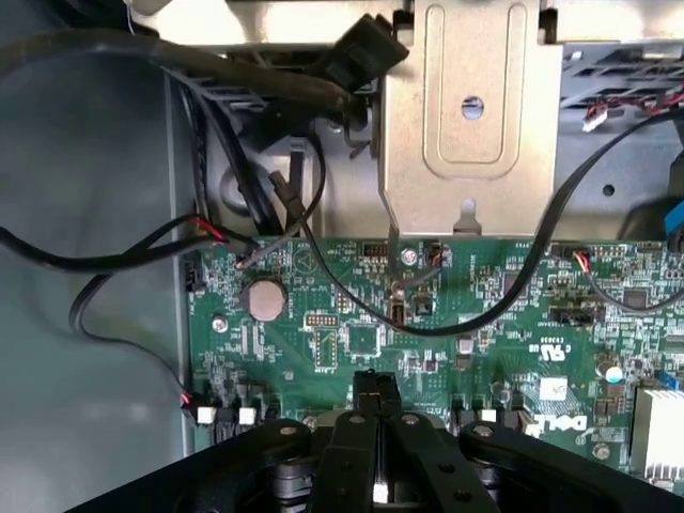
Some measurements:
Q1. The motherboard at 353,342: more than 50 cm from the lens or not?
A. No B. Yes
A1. A. No

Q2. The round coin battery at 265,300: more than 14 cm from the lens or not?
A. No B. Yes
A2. B. Yes

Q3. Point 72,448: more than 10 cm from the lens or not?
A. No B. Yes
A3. B. Yes

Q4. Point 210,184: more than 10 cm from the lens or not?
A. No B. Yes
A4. B. Yes

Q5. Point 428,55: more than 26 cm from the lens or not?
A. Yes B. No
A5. B. No

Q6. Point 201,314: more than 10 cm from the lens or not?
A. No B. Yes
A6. B. Yes

